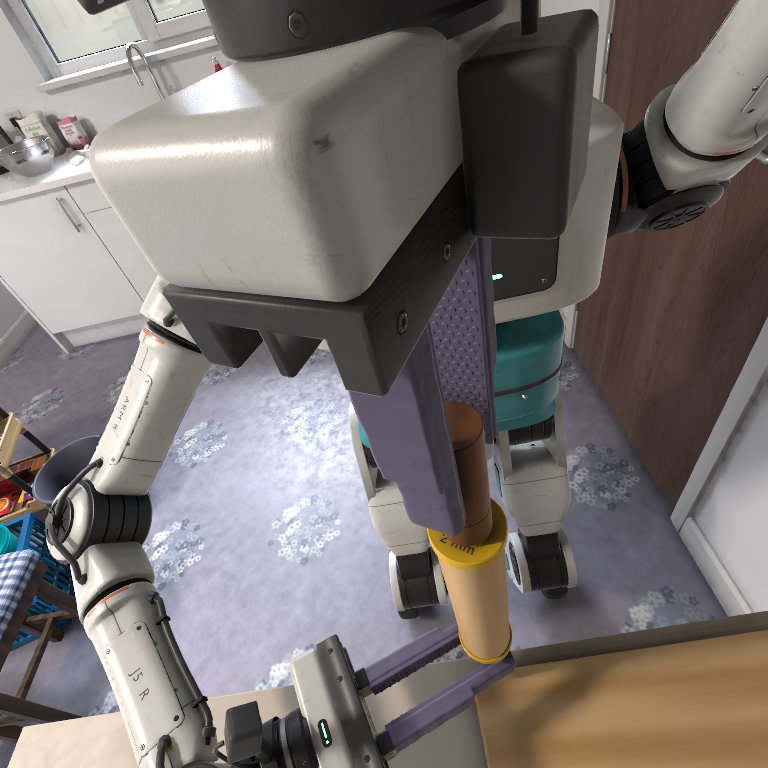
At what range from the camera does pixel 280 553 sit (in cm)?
153.5

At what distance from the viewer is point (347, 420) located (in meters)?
1.902

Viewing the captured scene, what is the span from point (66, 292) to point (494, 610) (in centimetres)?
287.3

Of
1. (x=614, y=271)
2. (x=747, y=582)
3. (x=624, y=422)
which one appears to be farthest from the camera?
(x=624, y=422)

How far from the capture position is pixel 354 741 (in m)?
0.352

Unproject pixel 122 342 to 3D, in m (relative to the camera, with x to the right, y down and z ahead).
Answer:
(-1.554, -0.247, 2.701)

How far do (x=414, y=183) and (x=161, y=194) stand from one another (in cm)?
4.0

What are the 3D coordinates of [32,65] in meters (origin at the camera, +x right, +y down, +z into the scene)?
(-1.727, -1.565, 2.233)

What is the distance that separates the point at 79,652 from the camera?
1432mm

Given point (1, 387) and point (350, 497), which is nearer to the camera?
point (350, 497)

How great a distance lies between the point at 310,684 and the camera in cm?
38.4

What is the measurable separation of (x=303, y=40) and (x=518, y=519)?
0.888 meters

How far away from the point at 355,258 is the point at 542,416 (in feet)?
2.342

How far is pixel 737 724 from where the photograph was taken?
1.292 ft

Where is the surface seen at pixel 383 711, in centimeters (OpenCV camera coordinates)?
(-0.1, 33.3, 46.2)

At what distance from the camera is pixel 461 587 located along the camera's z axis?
26.7 cm

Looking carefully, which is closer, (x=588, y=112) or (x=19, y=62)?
(x=588, y=112)

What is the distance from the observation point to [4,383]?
103.91 inches

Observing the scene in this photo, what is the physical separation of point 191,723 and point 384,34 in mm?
479

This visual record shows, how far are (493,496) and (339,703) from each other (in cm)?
123.1

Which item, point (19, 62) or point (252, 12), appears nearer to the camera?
point (252, 12)

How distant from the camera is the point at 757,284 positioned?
86.9 centimetres

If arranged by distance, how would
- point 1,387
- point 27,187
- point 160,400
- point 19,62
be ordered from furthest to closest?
point 1,387 > point 19,62 > point 27,187 > point 160,400
